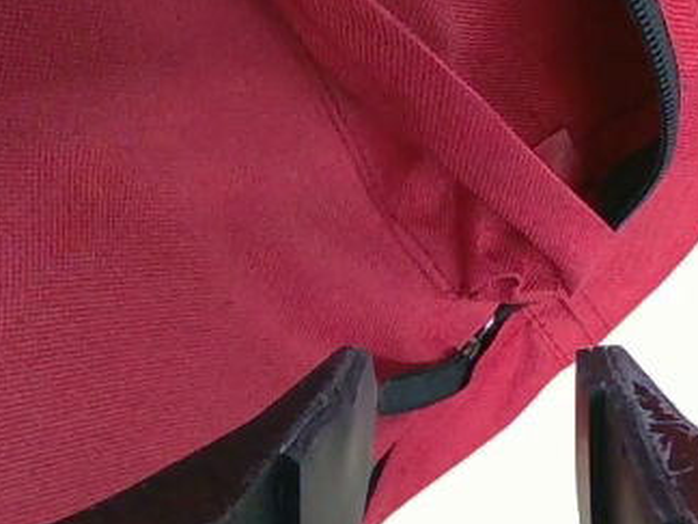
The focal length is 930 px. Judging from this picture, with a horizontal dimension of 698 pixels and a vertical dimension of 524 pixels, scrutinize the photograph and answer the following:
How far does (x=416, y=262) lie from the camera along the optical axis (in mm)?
228

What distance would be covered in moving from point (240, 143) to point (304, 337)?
5.8cm

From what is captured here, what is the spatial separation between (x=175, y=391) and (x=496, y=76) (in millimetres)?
100

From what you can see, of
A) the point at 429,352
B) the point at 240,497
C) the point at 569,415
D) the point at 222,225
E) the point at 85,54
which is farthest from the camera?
the point at 569,415

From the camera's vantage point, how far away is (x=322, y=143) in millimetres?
209

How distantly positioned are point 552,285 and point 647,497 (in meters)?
0.137

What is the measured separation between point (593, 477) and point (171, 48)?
0.118 meters

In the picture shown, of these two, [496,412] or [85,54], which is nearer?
[85,54]

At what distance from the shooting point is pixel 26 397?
0.644 feet

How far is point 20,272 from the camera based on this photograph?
0.190m

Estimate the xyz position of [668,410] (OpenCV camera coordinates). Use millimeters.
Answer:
(39, 18, 109)

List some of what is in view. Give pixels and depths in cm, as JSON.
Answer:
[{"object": "bag", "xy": [147, 7], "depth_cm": 18.6}]

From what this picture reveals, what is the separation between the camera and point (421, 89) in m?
0.178

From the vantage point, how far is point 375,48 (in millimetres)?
173

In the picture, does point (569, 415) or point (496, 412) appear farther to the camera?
point (569, 415)

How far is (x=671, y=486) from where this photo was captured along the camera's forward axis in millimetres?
85

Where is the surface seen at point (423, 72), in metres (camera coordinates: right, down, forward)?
(0.014, -0.036, 0.175)

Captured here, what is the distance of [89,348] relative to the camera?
200 millimetres
